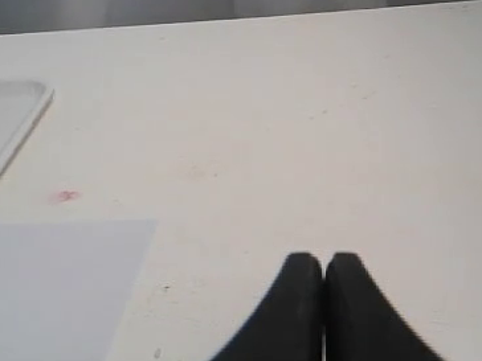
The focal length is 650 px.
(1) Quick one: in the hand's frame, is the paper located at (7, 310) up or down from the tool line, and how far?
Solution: Down by 0.13 m.
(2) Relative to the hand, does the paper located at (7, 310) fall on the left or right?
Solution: Left.
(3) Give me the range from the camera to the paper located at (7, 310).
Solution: 0.36 m.
